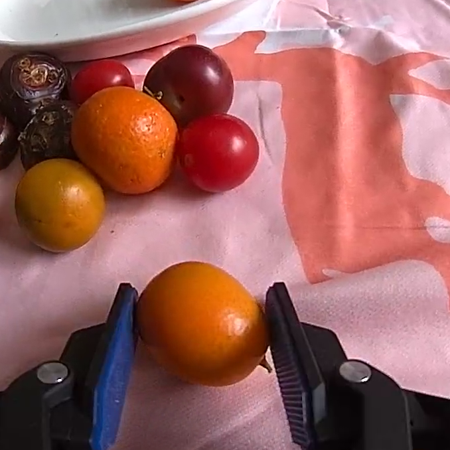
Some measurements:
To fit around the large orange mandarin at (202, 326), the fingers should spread 3.8 centimetres.
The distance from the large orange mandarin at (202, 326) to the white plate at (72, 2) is 28.5 centimetres.
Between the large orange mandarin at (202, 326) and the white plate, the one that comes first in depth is the large orange mandarin.
